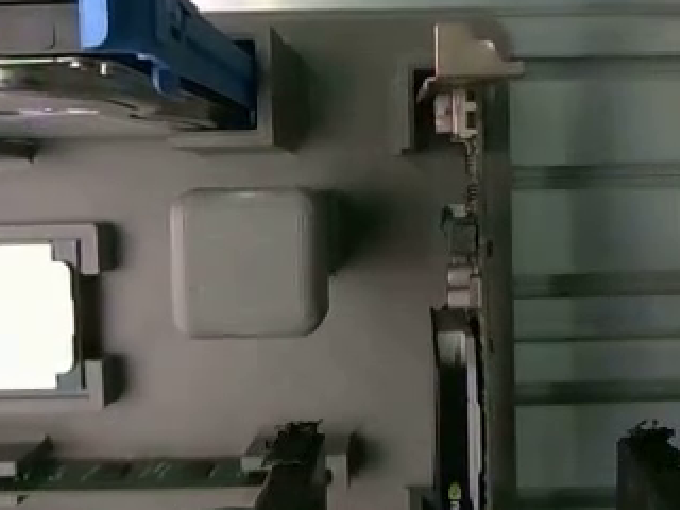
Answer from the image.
The point at 523,239 is at a depth of 30.1 centimetres.
The photo places the point at 37,239 at a depth of 29.7 centimetres.
Of the pair the point at 79,28 and the point at 387,451, the one farther out is the point at 387,451.
The nearer to the camera, of the point at 209,396 and the point at 45,73, is the point at 45,73.
A straight line from the point at 37,239 to the point at 79,28 would be 16.8 centimetres long.
Going straight from the point at 45,73 to the point at 387,451 covers 19.5 centimetres.
The camera sees the point at 409,192 at a depth of 29.8 centimetres.
